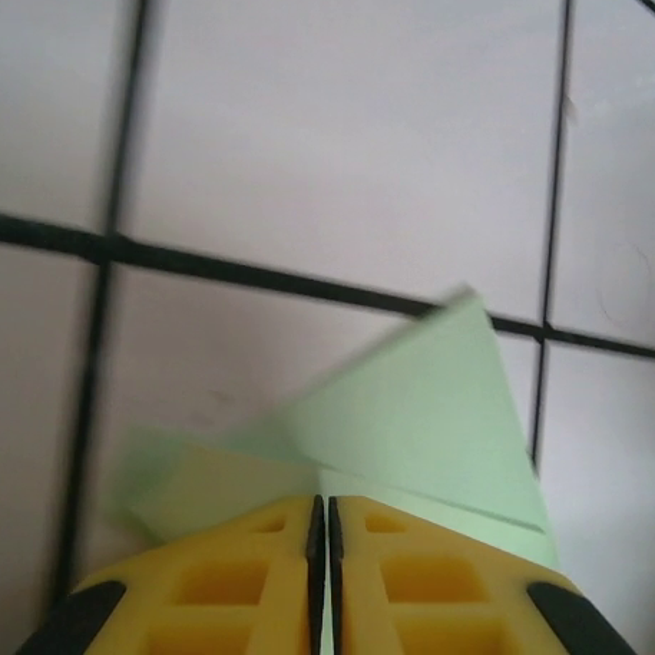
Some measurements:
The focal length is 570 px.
(1) offset fingertips→the paper plane seen at (x=420, y=413), gripper frame, all three axes
(Unit: mm) A rough figure will do.
Solution: Estimate: 19 millimeters right, 6 millimeters up and 22 millimeters forward.
